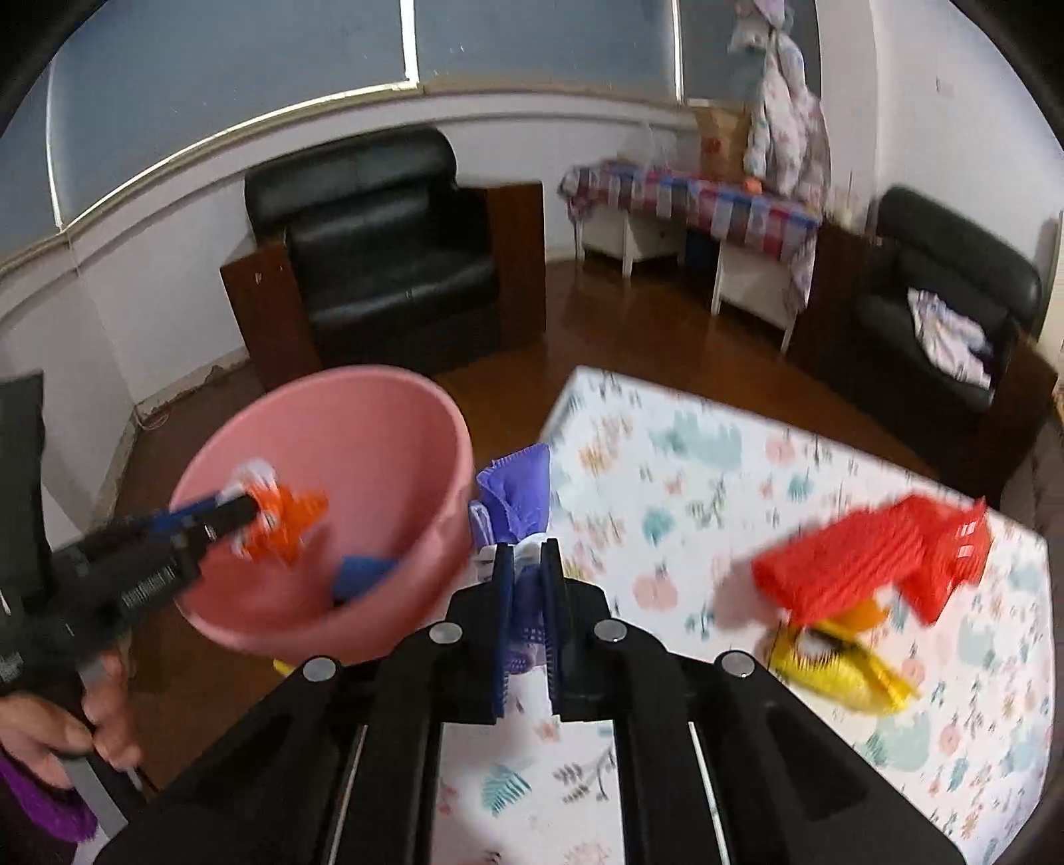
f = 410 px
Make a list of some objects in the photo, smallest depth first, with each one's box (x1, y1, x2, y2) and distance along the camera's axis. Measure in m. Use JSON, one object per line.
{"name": "red mesh cloth", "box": [752, 506, 925, 626], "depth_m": 0.146}
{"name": "pink plastic basin", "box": [171, 366, 473, 663], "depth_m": 0.319}
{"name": "plaid tablecloth", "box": [559, 160, 821, 314], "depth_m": 1.010}
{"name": "black leather armchair", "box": [245, 127, 545, 375], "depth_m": 1.094}
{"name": "cardboard box", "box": [692, 102, 752, 184], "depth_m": 1.157}

